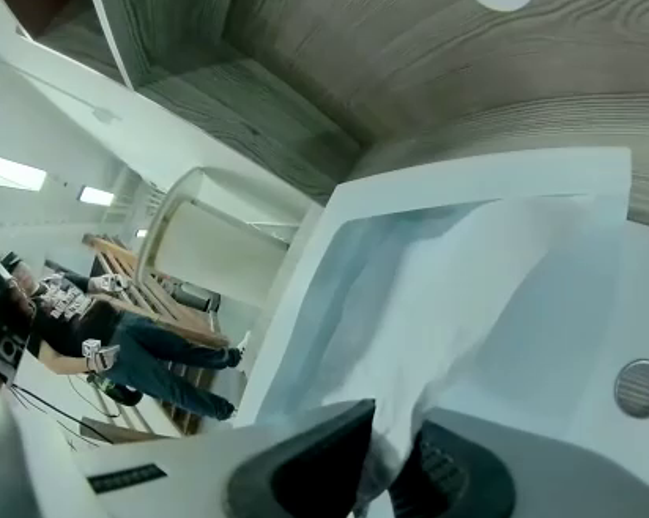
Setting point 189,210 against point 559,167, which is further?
point 189,210

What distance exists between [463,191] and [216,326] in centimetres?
300.5

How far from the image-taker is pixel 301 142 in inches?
14.22

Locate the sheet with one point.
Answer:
[474, 290]

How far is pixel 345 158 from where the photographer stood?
0.393 meters

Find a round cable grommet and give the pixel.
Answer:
(638,388)

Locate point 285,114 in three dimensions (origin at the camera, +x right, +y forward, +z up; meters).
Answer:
(-0.065, 0.343, 0.220)

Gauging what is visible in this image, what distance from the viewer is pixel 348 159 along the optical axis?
1.295 ft

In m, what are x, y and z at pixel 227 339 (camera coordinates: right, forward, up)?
(-0.973, 2.258, -0.770)

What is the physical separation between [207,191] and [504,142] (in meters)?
2.122

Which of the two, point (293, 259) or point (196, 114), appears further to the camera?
point (293, 259)

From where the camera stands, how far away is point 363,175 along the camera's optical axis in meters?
0.353

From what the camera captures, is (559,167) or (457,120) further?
(457,120)

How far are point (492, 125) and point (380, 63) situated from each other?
0.464ft

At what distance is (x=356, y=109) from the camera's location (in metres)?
0.321

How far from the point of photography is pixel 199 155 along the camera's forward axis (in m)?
0.996

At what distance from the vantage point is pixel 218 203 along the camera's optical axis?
230.6 cm

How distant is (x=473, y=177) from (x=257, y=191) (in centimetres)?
119.8

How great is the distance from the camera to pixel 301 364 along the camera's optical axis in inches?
7.78
